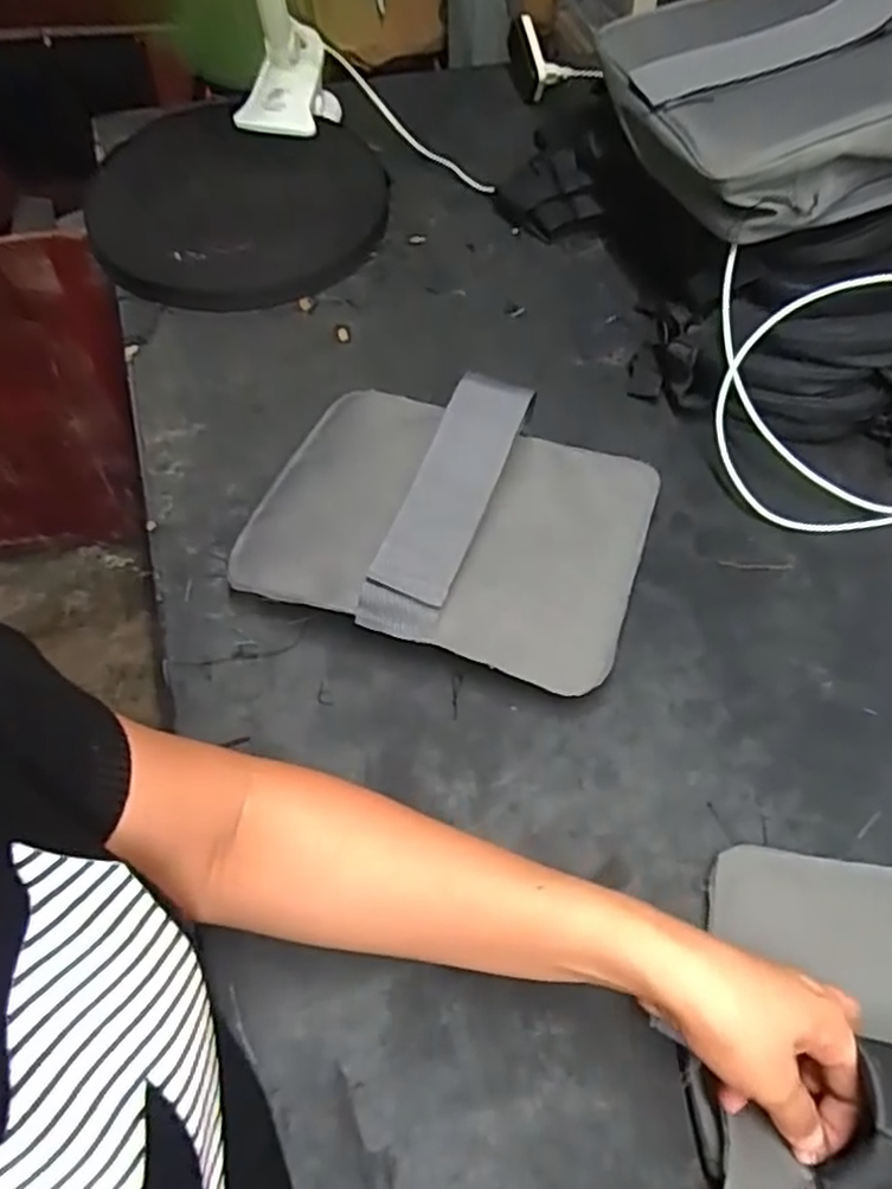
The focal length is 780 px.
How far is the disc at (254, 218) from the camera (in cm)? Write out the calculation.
Endpoints: (84, 206), (389, 206)
True span ≈ 29.8 cm
Span in the image = 389 - 84 = 305 px
Distance from the camera = focal length · true span / span in the image = 780 · 29.8 / 305 = 76.2 cm
